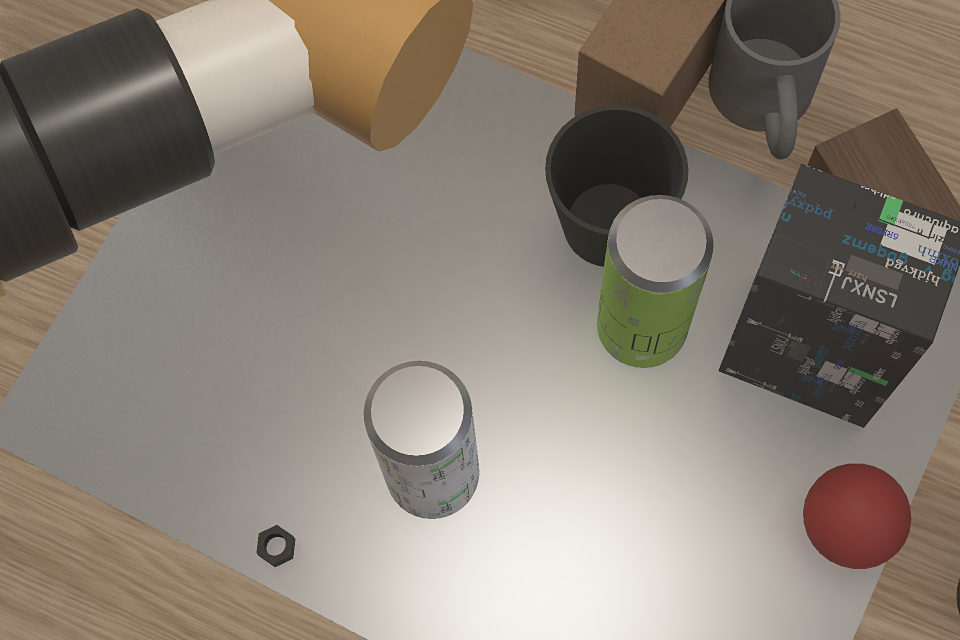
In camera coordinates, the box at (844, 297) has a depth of 28.6 inches.
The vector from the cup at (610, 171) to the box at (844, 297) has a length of 8.5 inches.
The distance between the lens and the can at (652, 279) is 29.7 inches.
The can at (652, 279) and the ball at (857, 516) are 6.7 inches apart.
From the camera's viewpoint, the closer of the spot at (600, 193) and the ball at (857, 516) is the ball at (857, 516).
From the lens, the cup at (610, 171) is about 35.5 inches away.
